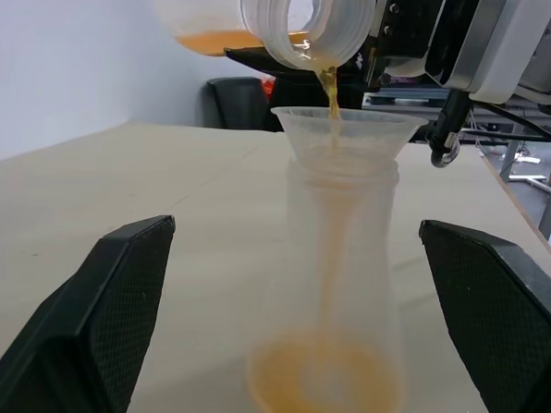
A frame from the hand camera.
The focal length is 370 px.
[request] Which is nearer to the camera, would you say: the spot at pixel (294, 60) or the spot at pixel (458, 323)?
[reply] Pretty sure it's the spot at pixel (458, 323).
[request] the depth at the spot at pixel (441, 133) in centimetres?
[reply] Maybe 19.5 cm.
[request] between the spot at pixel (488, 74) and the spot at pixel (459, 276) which is further from camera
[reply] The spot at pixel (488, 74) is further.
[request] what is distance of the spot at pixel (124, 304) to the camera
(Unit: centimetres)
[reply] Its depth is about 6.8 cm.
[request] What's the distance to the spot at pixel (472, 257) from the camera position in centimetres?
[reply] 7.8 cm from the camera.
[request] How far off is the spot at pixel (294, 60) from the spot at pixel (458, 323) in centimetres?
[reply] Roughly 12.6 cm.
